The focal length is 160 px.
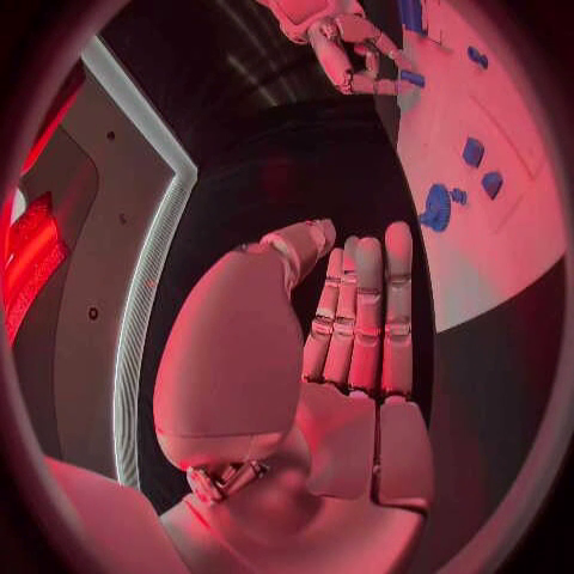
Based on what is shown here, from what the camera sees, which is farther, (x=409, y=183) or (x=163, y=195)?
(x=163, y=195)

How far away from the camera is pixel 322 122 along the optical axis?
908 mm

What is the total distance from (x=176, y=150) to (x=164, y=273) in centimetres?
105.4

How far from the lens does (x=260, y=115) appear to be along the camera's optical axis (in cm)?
106.1

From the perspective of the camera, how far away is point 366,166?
2.362 ft

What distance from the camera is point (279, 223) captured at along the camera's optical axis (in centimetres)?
84.1

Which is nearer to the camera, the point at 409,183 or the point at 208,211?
the point at 409,183

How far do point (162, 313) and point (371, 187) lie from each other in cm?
166.0

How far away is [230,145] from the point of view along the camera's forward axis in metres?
1.274

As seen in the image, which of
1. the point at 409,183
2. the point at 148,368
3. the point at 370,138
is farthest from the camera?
the point at 148,368

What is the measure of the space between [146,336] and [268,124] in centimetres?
185.0

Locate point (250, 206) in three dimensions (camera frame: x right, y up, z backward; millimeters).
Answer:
(-237, 411, -962)

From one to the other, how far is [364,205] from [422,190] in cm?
50.1

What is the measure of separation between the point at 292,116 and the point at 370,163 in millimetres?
749

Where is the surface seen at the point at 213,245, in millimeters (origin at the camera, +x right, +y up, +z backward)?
(-507, 225, -1020)

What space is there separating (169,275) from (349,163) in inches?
59.85

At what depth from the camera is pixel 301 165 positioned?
2.890 ft

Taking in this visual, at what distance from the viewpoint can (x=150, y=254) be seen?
112.7 centimetres

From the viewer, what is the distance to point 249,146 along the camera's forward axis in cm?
115.0

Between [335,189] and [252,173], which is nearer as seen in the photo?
[335,189]

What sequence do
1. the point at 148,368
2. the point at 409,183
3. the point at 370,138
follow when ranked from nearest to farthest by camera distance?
the point at 409,183
the point at 370,138
the point at 148,368

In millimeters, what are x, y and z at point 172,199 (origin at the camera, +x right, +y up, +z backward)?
(-1128, 691, -1260)

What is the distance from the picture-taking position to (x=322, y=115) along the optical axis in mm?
913
